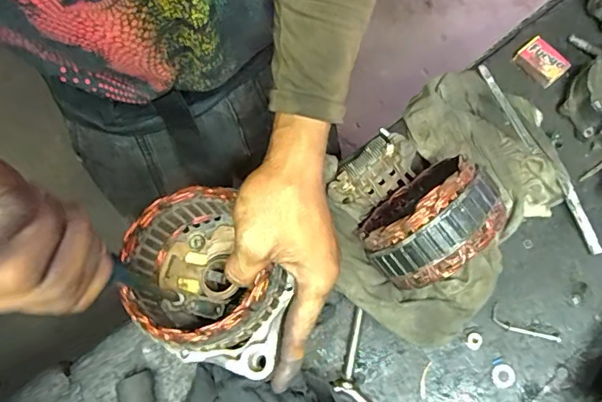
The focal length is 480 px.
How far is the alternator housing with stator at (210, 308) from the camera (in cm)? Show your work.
Edge pixels: (230, 187), (230, 371)
Real size ≈ 13.9 cm
Size in pixels = 371 - 187 = 184 px
Distance from the camera = focal length · real size / size in pixels = 480 · 13.9 / 184 = 36.3 cm
